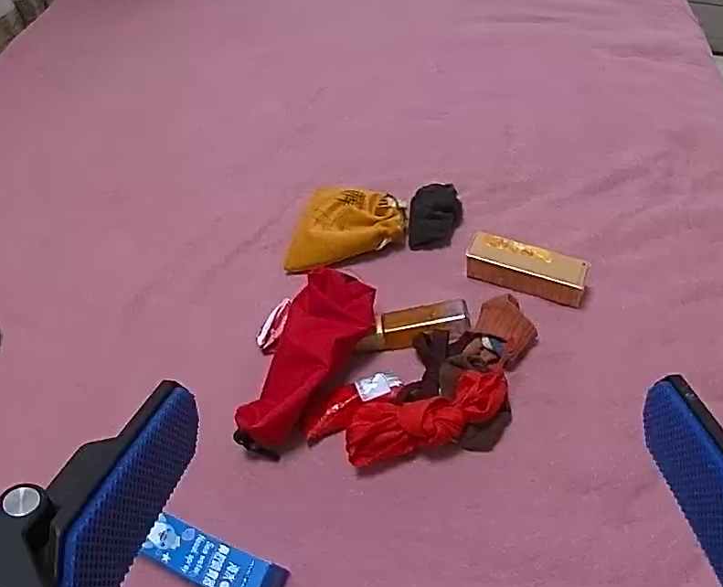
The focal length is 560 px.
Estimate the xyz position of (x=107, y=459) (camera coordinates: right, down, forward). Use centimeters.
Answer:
(-4.6, 3.0, 9.0)

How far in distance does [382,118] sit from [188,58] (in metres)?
0.499

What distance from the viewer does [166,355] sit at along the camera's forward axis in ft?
1.966

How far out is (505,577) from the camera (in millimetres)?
401

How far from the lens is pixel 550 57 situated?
798 mm

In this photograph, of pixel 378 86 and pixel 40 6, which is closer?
pixel 378 86

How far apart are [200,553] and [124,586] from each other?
0.374 ft

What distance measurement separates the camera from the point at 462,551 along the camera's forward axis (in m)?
0.421

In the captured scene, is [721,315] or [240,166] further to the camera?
[240,166]

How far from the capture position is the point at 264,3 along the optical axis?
3.624 feet

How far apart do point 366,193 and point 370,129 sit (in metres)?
0.181

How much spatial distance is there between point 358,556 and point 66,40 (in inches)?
57.30

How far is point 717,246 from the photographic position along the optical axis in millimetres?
543

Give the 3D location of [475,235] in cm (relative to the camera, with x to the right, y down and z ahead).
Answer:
(12.8, -6.5, 61.9)

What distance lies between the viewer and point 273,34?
39.28 inches

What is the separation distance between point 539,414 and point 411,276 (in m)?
0.206

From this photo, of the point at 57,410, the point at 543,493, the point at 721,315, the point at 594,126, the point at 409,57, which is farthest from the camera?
the point at 409,57

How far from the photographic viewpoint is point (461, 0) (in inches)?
37.80

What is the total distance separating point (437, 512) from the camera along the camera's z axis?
447mm

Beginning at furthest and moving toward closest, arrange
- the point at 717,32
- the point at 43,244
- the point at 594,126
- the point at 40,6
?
the point at 40,6, the point at 717,32, the point at 43,244, the point at 594,126

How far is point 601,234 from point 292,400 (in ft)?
1.239

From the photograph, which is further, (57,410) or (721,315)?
(57,410)

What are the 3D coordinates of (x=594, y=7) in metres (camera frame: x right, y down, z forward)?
(0.429, -0.527, 0.880)
